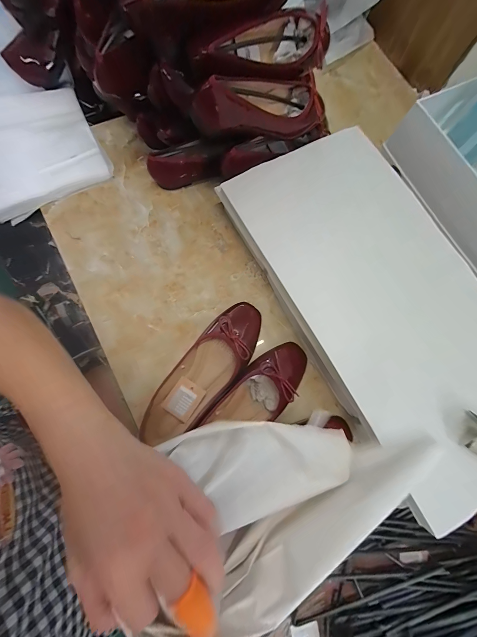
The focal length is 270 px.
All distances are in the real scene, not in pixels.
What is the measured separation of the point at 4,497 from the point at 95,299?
28.2 cm

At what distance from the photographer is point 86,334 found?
41.9 cm

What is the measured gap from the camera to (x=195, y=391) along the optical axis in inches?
15.25

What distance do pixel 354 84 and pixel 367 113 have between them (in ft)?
0.271

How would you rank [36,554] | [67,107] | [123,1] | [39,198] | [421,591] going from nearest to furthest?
[36,554], [123,1], [421,591], [39,198], [67,107]

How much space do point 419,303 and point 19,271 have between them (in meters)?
0.678

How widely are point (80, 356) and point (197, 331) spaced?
18.4 centimetres

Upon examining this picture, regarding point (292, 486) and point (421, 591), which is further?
point (421, 591)

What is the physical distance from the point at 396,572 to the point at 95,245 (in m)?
0.666

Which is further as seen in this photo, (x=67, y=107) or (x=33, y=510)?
(x=67, y=107)

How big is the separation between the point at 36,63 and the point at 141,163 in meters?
0.247

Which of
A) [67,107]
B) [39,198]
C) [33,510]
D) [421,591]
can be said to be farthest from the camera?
[67,107]

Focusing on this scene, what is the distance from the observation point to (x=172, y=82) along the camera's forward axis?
364 millimetres

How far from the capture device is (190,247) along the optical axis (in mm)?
453

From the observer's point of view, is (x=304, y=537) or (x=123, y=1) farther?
(x=123, y=1)

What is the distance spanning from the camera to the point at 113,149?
49.2cm

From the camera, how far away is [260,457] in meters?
0.236

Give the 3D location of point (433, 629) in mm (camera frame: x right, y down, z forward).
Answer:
(256, 407, 349)

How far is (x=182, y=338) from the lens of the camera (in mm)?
421

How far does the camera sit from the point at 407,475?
20.8cm

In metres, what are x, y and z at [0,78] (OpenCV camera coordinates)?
(-0.421, -0.423, 0.469)

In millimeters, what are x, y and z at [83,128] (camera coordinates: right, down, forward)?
(-282, -344, 482)

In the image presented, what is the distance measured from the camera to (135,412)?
38.9 centimetres
